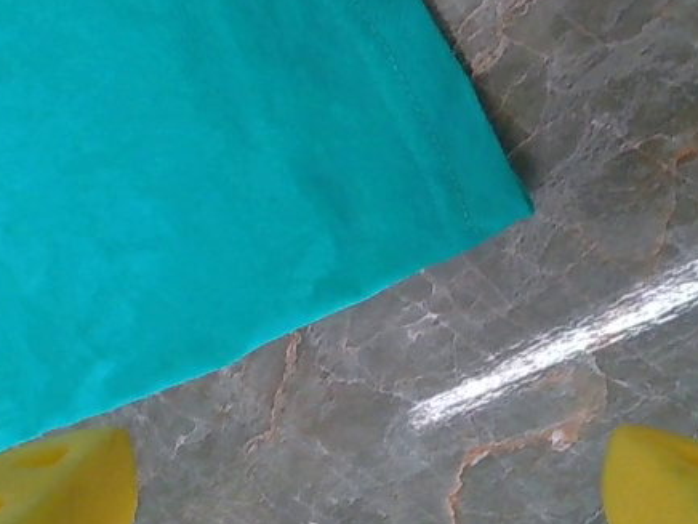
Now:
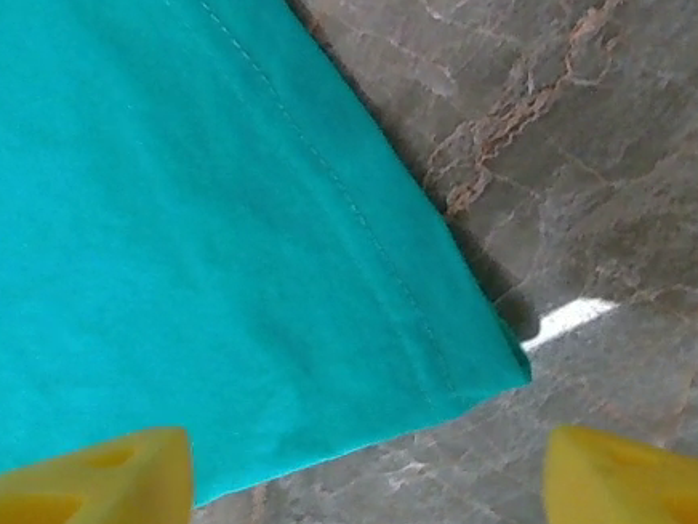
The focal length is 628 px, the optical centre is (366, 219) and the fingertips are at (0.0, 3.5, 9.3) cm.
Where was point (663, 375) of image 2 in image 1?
[644, 219]
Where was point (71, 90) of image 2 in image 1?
out of view
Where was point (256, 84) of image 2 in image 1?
out of view
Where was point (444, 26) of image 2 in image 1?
out of view
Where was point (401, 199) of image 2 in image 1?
[434, 57]
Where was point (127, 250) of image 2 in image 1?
[197, 115]
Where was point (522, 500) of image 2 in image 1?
[522, 345]
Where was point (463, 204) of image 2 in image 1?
[485, 67]
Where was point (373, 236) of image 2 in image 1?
[410, 90]
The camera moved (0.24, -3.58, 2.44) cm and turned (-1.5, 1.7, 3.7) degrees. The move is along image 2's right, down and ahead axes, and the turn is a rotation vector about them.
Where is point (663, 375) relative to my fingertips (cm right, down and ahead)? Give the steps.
Same point in image 1: (644, 219)
Lens distortion: small
Corrected for the turn = (644, 219) rotated by (1.5, -1.7, -3.7) degrees = (621, 186)
Disparity in y = 186 - 375 = -189 px
Pixels from centre = 186 - 219 = -33 px
Depth = (focal length * move down - pixels from centre * move ahead) / disparity = (628 * (-3.58) - (-33) * 2.44) / (-189) = (-2248.24 - (-80.52)) / (-189) = -2167.72 / (-189) = 11.5 cm
Right of the camera = (x - centre x) * depth / focal length = (663 - 366) * 11.5 / 628 = 5.4 cm
Down from the camera = (y - centre y) * depth / focal length = (375 - 219) * 11.5 / 628 = 2.9 cm
From the fingertips = (right, down, depth) - fingertips = (5.4, 2.9, 11.5) - (0.0, 3.5, 9.3) = (5.4, -0.6, 2.2) cm
If I closed now, would that point be between the fingertips? no
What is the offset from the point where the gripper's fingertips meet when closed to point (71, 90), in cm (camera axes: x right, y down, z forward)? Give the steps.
Same point in image 1: out of view, so can't triangulate
Estimated depth ~ 13.0 cm
Right of the camera = (x - centre x) * depth / focal length = (71 - 366) * 13.0 / 628 = -6.1 cm
Down from the camera = (y - centre y) * depth / focal length = (90 - 219) * 13.0 / 628 = -2.7 cm
From the fingertips = (right, down, depth) - fingertips = (-6.1, -2.7, 13.0) - (0.0, 3.5, 9.3) = (-6.1, -6.2, 3.7) cm
If I closed now, would that point be between the fingertips? no
